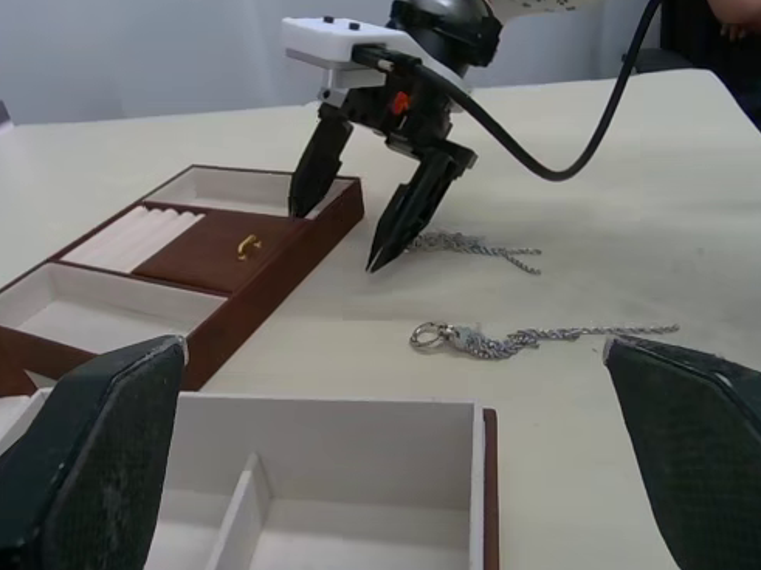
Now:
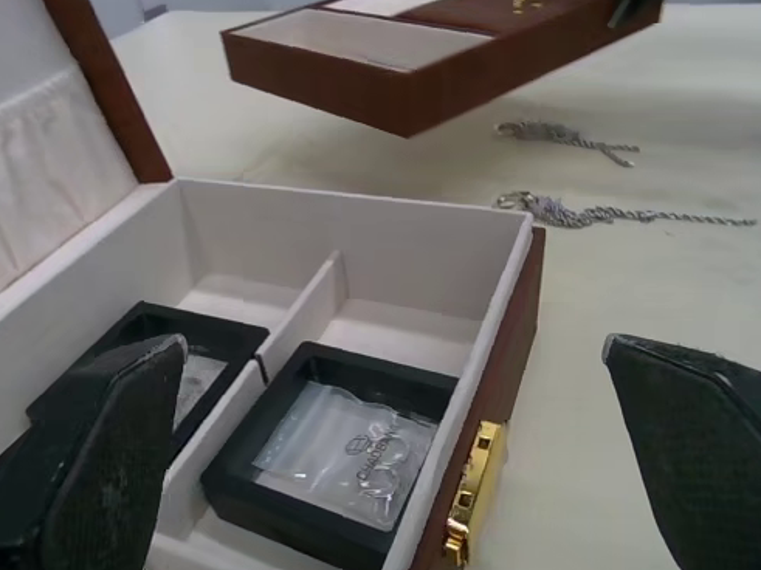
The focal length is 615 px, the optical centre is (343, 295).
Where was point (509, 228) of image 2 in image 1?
[459, 418]
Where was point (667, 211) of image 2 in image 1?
[589, 326]
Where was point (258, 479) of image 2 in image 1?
out of view
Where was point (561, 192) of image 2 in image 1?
[478, 317]
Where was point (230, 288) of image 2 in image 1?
hidden
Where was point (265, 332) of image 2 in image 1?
out of view
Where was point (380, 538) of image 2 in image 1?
out of view
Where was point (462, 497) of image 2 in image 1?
out of view
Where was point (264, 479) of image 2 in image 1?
out of view
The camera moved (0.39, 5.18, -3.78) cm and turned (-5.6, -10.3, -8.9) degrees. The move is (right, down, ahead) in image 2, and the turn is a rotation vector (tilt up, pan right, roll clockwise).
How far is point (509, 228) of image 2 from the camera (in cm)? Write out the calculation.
Same point in image 1: (459, 418)
Lens distortion: small
With the camera's turn undone = (459, 418) rotated by (5.6, 10.3, 8.9) degrees = (559, 387)
Parallax in y = 387 − 228 = 159 px
Pixels from centre = 387 − 295 = 92 px
Depth = (focal length × move down − pixels from centre × move ahead) / parallax = (615 × 5.18 − 92 × (-3.78)) / 159 = (3185.7 − (-347.76)) / 159 = 3533.46 / 159 = 22.2 cm
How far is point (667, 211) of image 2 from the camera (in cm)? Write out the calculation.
Same point in image 1: (589, 326)
Lens distortion: small
With the camera's turn undone = (589, 326) rotated by (5.6, 10.3, 8.9) degrees = (723, 316)
Parallax in y = 316 − 211 = 105 px
Pixels from centre = 316 − 295 = 21 px
Depth = (focal length × move down − pixels from centre × move ahead) / parallax = (615 × 5.18 − 21 × (-3.78)) / 105 = (3185.7 − (-79.38)) / 105 = 3265.08 / 105 = 31.1 cm
